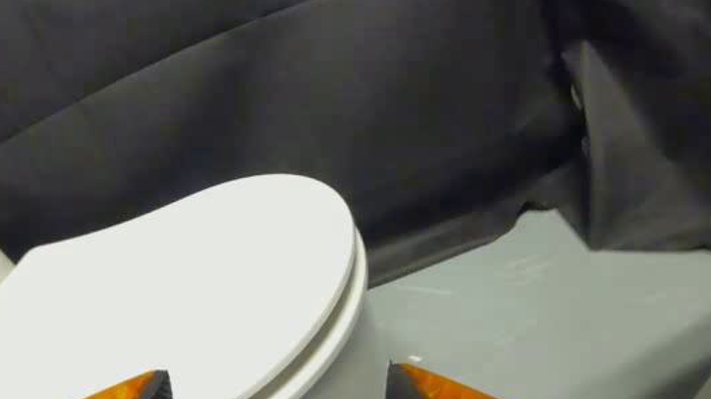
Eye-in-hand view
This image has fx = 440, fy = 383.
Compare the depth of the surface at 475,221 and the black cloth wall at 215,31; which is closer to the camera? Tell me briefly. Should be the black cloth wall at 215,31.
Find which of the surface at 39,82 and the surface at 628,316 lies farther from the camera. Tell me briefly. The surface at 628,316.
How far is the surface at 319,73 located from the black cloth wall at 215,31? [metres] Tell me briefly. Approximately 0.193 m.
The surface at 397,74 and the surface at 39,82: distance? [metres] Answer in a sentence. The distance is about 0.631 m.
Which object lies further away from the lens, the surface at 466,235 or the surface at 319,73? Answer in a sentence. The more distant is the surface at 466,235.
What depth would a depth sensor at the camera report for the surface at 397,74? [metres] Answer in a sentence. It's 0.763 m away.
